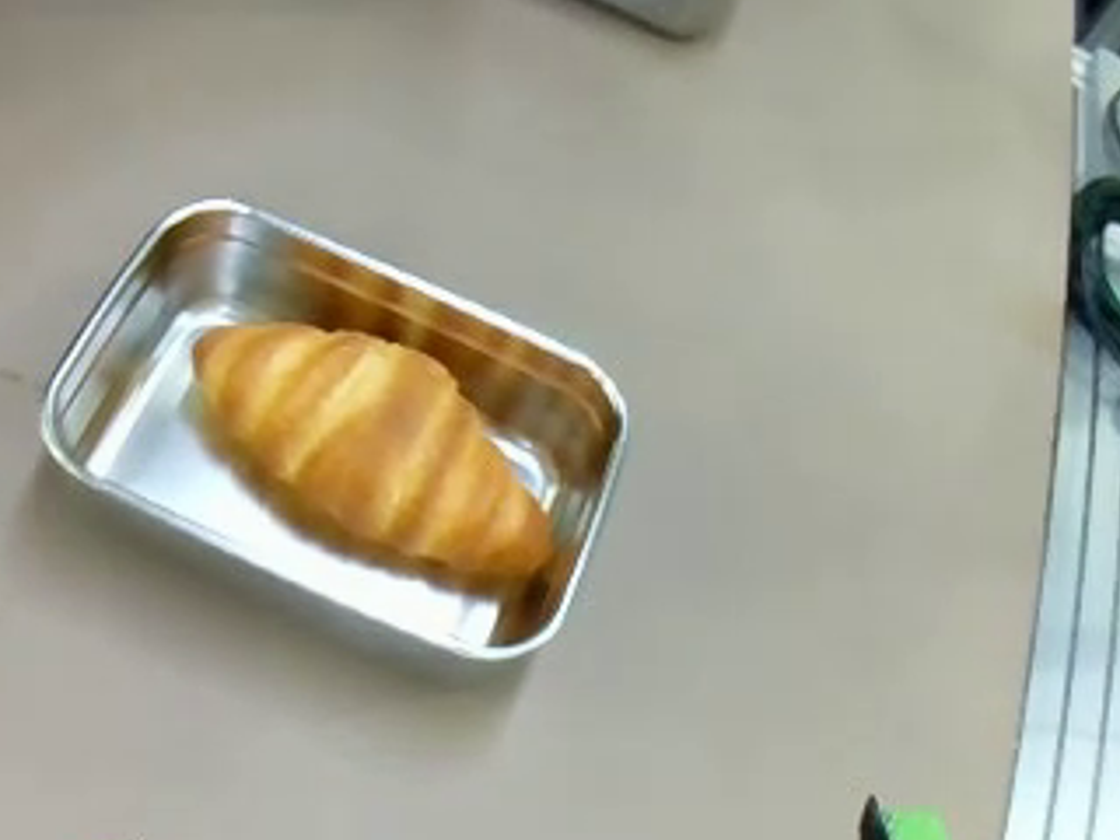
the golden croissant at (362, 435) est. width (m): 0.073
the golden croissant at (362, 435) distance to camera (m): 0.436
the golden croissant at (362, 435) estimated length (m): 0.126
